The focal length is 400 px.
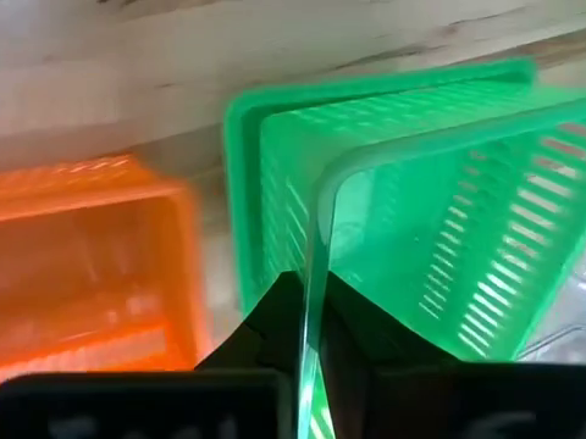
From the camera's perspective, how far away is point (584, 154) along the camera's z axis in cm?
16.6

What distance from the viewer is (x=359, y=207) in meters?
0.20

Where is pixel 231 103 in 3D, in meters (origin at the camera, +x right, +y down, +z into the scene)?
(-0.026, -0.049, 0.165)

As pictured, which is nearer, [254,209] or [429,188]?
[254,209]

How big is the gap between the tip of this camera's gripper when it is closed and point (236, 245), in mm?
90

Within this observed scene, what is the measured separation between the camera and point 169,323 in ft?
0.64

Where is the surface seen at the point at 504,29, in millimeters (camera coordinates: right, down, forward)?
(109, -98, 210)

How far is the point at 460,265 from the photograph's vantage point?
0.22m

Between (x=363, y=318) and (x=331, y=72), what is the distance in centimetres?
13.4

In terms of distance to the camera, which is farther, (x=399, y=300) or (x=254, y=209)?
(x=399, y=300)

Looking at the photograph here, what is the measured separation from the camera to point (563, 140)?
170mm

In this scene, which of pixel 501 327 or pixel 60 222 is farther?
pixel 501 327

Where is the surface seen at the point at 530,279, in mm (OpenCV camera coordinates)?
(112, 29, 192)

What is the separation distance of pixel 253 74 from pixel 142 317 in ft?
0.42

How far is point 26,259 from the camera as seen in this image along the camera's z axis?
15.6 cm

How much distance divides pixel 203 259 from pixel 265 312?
125 mm

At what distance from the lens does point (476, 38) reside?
8.06 inches

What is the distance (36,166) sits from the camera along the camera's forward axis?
144mm

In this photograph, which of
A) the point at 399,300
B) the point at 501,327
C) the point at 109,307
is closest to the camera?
the point at 109,307

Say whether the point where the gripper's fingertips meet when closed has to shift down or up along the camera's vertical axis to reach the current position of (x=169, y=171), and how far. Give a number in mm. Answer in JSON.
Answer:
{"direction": "up", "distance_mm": 40}

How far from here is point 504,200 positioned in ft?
0.64

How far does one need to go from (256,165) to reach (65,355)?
5.03 inches

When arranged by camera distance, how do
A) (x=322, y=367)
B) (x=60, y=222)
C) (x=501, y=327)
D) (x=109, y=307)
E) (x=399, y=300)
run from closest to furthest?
1. (x=322, y=367)
2. (x=60, y=222)
3. (x=109, y=307)
4. (x=501, y=327)
5. (x=399, y=300)

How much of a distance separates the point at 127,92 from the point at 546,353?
0.48m

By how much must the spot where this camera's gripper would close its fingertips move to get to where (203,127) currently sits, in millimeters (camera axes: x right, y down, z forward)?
(-42, -58, 56)

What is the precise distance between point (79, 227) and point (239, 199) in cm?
6.9

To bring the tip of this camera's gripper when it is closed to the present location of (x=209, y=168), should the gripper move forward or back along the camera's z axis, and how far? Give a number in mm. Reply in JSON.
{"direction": "forward", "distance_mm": 66}
